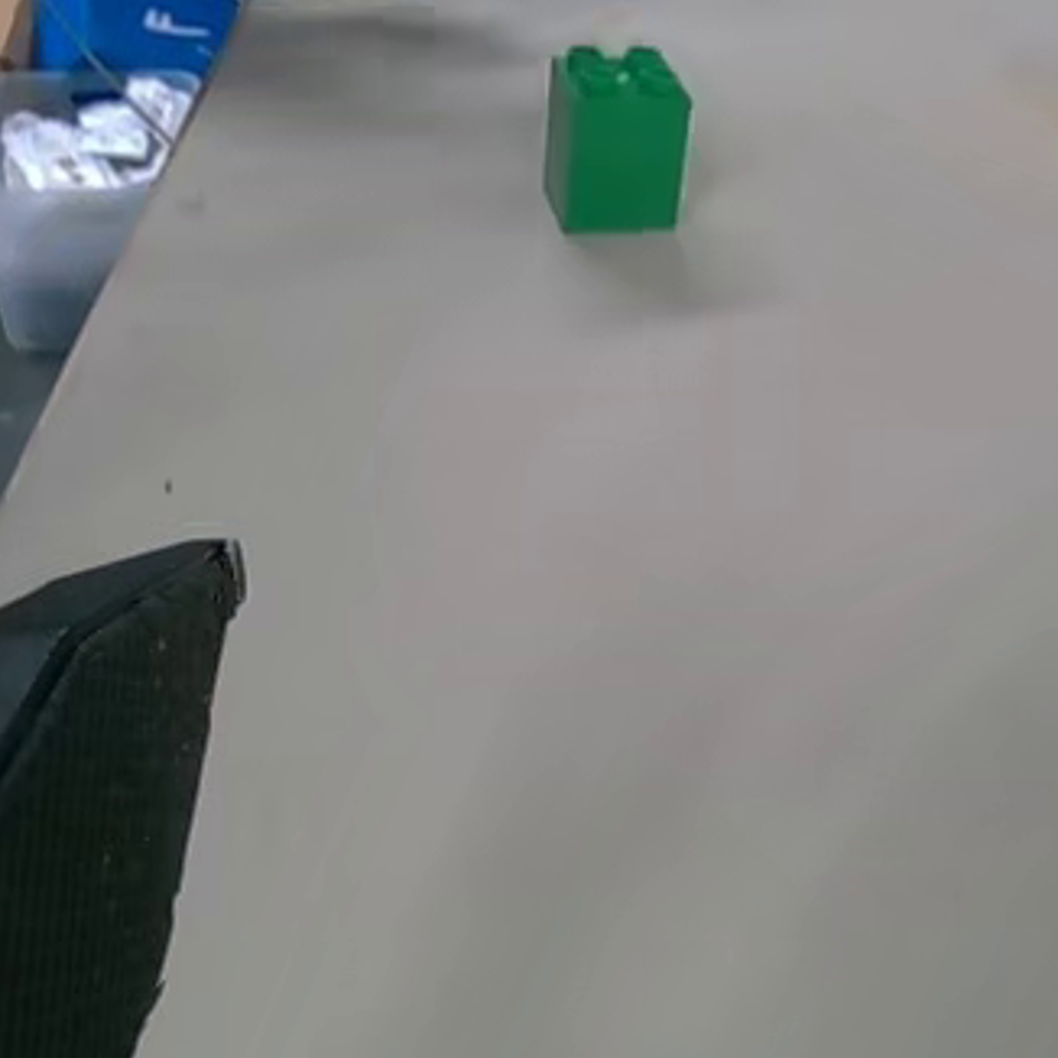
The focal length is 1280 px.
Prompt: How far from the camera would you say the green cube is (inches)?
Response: 12.5 inches

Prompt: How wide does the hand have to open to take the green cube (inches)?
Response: 1.4 inches

